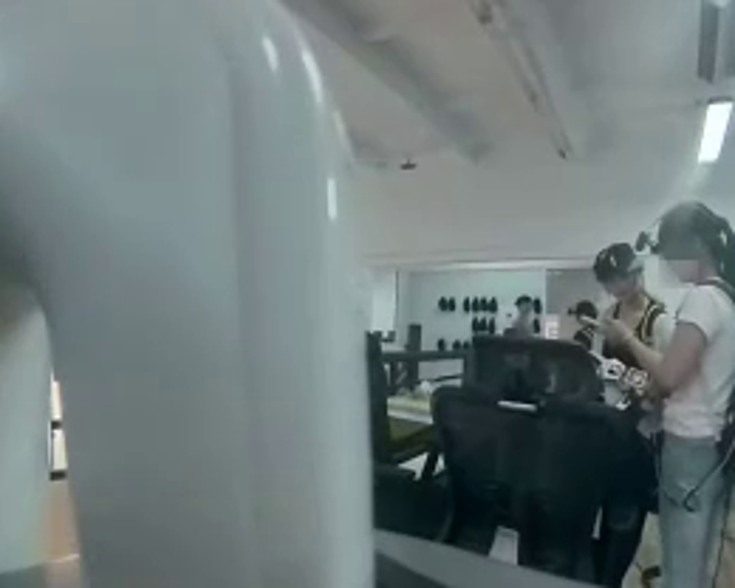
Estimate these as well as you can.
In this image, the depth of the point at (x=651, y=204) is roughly 4.67 m.
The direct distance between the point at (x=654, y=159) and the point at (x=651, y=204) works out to 0.54 m.
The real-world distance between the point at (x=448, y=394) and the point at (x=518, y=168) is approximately 5.01 m.
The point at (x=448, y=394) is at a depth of 1.20 m.
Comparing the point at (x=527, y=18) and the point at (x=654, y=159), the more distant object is the point at (x=654, y=159).
